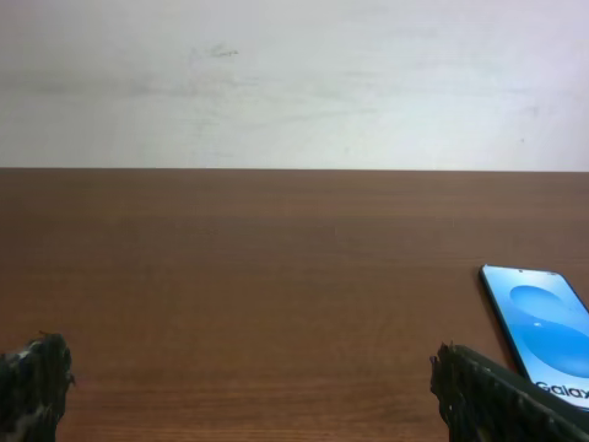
Query: Work out how far the spot at pixel (59, 76) is from the camera's viewpoint.
(A) 1002 mm
(B) 1872 mm
(C) 536 mm
(D) 3498 mm
Result: C
Query: Does the camera see the spot at pixel (551, 271) from a shorter distance than the spot at pixel (585, 111)?
(A) No
(B) Yes
Result: B
Query: How far does the camera sit from the plain off-white wall at (259, 74)?
(A) 558 mm
(B) 352 mm
Result: A
Query: What's the distance from my viewpoint to the spot at pixel (261, 313)?
(A) 636 mm
(B) 2088 mm
(C) 1153 mm
(D) 351 mm
Result: D
